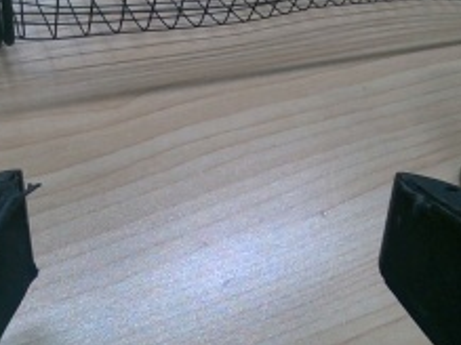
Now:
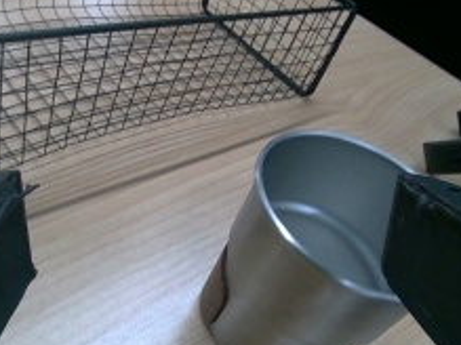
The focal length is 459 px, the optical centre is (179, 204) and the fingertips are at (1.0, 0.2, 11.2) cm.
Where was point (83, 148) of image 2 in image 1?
[316, 16]
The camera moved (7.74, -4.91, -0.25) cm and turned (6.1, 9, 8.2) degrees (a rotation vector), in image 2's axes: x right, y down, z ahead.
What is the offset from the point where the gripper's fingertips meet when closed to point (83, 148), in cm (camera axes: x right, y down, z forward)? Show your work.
Same point in image 1: (316, 16)
Lens distortion: small
With the camera's turn undone = (316, 16) rotated by (-6.1, -9, -8.2) degrees = (214, 64)
Disparity in x = 214 - 83 = 131 px
Pixels from centre = 214 - 179 = 35 px
Depth = (focal length · move right - pixels from centre · move ahead) / disparity = (459 · 7.74 - 35 · (-0.25)) / 131 = (3552.66 - (-8.75)) / 131 = 3561.41 / 131 = 27.2 cm
Right of the camera = (x - centre x) · depth / focal length = (83 - 179) · 27.2 / 459 = -5.7 cm
Down from the camera = (y - centre y) · depth / focal length = (148 - 204) · 27.2 / 459 = -3.3 cm
From the fingertips = (right, down, depth) - fingertips = (-5.7, -3.3, 27.2) - (1.0, 0.2, 11.2) = (-6.7, -3.5, 16.0) cm
Between the fingers? no
